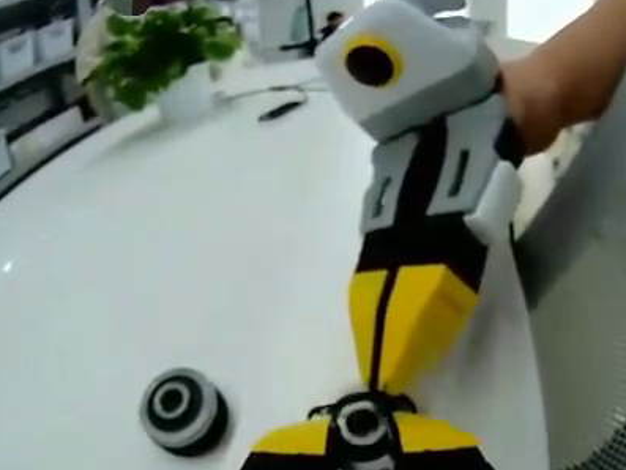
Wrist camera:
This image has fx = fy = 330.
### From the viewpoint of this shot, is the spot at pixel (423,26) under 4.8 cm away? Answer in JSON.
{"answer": false}

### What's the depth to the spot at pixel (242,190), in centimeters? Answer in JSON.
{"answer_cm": 34.0}

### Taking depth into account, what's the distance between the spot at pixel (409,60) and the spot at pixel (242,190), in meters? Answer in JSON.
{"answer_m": 0.242}

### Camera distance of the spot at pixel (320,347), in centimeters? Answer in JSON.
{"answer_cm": 16.9}

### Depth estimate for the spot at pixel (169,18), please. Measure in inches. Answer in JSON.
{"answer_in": 22.2}

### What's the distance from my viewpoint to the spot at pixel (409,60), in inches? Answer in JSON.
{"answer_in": 5.0}

